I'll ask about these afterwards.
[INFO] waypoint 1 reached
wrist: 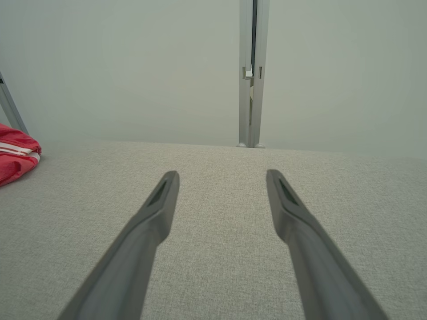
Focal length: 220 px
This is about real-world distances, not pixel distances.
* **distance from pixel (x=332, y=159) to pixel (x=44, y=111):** 108.1 centimeters.
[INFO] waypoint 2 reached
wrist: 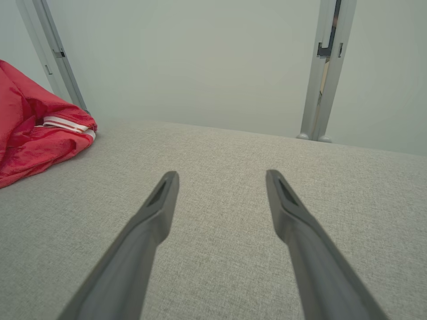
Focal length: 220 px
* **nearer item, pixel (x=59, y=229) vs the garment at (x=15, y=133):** Pixel (x=59, y=229).
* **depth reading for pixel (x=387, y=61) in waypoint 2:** 52.6 centimeters.
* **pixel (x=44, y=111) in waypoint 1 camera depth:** 90.9 centimeters.
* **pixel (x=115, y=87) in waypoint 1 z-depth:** 79.6 centimeters.
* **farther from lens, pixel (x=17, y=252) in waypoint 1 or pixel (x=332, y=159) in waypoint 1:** Pixel (x=332, y=159) in waypoint 1.
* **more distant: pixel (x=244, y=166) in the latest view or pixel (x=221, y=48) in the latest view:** Pixel (x=221, y=48) in the latest view.
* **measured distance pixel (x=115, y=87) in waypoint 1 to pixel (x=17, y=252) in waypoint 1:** 66.3 centimeters.
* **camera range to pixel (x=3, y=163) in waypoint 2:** 34.9 centimeters.
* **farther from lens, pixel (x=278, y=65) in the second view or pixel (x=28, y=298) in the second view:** Pixel (x=278, y=65) in the second view.
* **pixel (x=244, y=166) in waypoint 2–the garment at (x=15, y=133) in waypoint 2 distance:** 38.9 centimeters.
